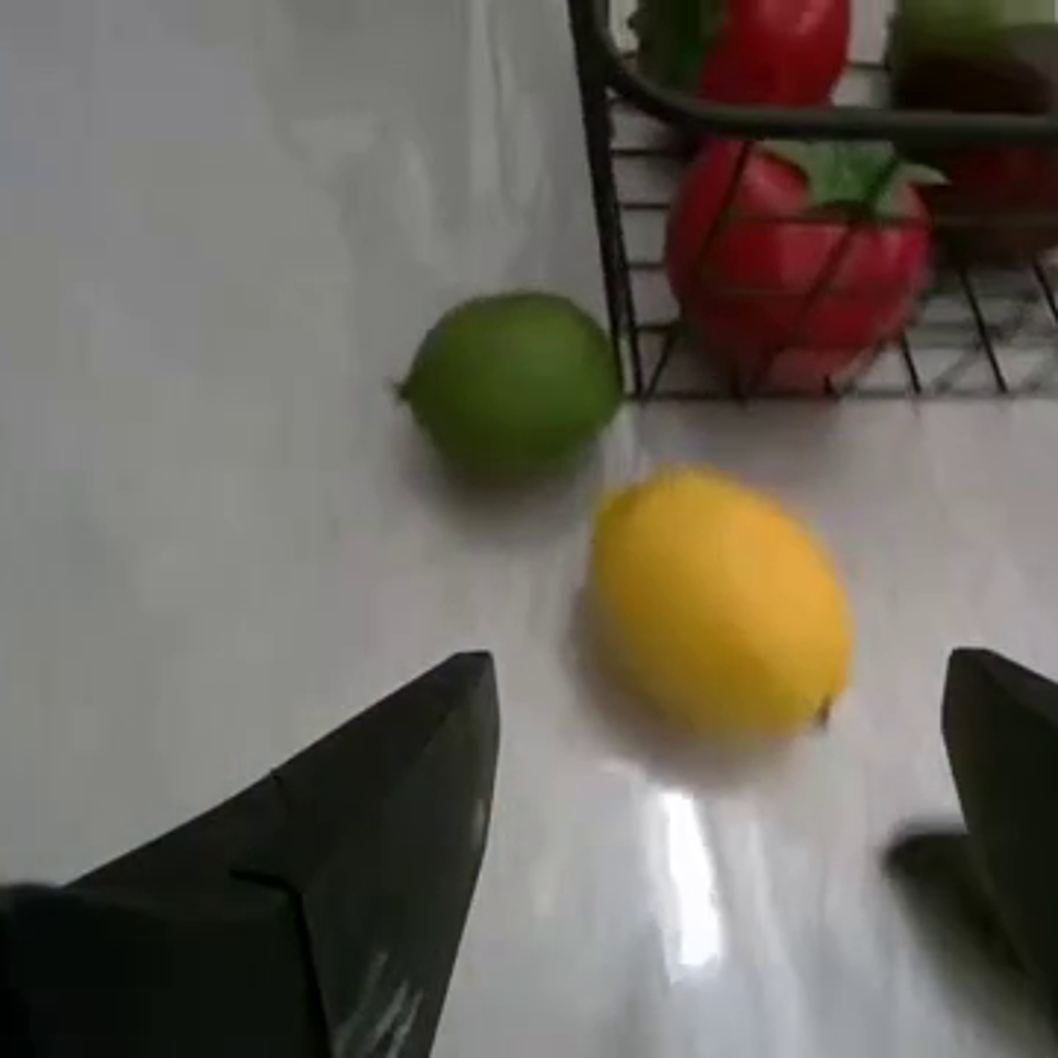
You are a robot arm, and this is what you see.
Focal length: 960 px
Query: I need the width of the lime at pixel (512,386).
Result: 0.053m
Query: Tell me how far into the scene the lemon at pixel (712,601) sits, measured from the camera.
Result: 0.207m
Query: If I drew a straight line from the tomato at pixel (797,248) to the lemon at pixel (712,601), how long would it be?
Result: 0.096m
